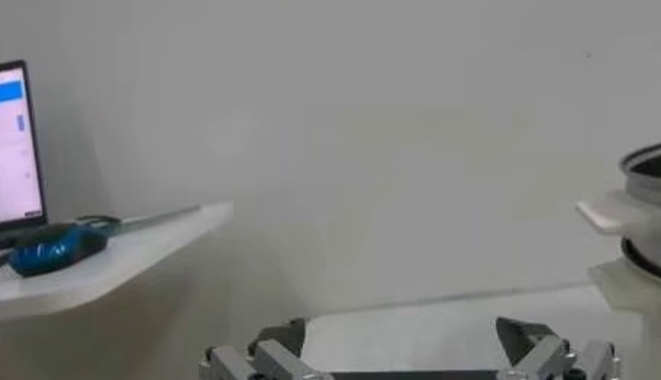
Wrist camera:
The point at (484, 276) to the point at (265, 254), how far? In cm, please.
Roughly 34.4 centimeters
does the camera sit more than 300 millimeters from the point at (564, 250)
Yes
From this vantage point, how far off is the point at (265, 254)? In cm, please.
Roughly 77.1 centimeters
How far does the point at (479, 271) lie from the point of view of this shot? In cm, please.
Roughly 69.5 centimeters
